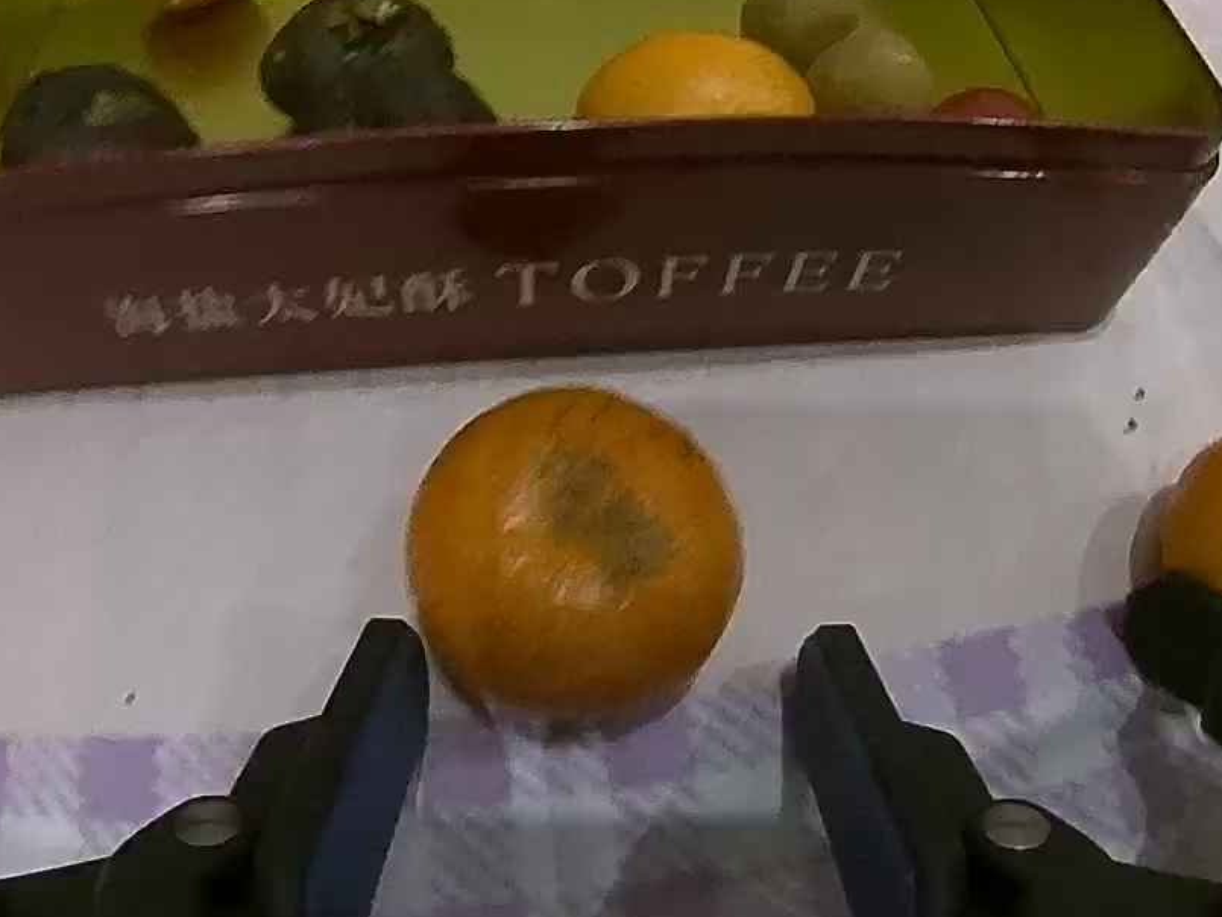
<question>What distance is the tin at [510, 283] from the camera at? Report lengths in inches.</question>
<answer>approximately 5 inches</answer>
<question>Can you tell whether the blemished orange is broader than 2.5 inches? Reply YES or NO.</question>
<answer>NO</answer>
